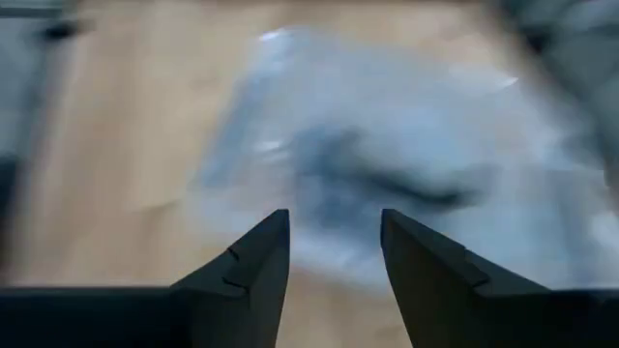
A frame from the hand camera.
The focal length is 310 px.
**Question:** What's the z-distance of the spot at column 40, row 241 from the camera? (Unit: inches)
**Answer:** I'd estimate 11.5 inches.

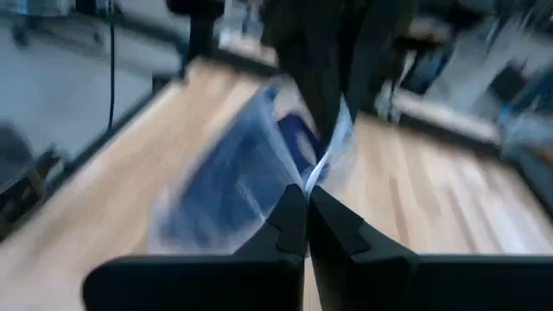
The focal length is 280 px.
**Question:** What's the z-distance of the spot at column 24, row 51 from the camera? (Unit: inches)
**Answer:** I'd estimate 60.9 inches.

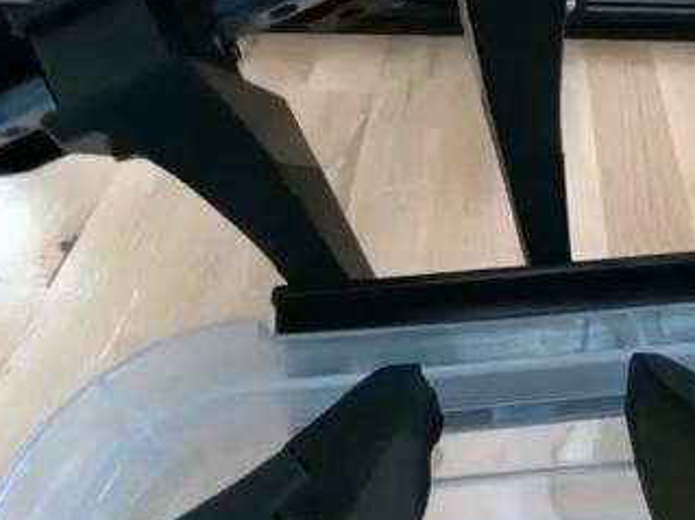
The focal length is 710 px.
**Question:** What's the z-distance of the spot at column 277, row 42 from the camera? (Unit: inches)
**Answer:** I'd estimate 14.3 inches.

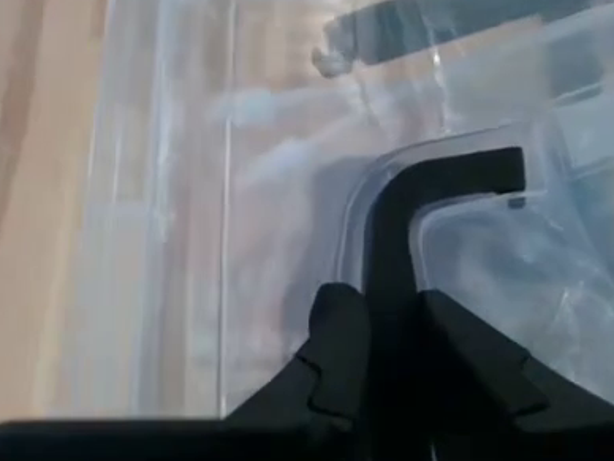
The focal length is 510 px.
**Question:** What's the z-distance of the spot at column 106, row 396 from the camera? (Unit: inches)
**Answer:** I'd estimate 10.0 inches.

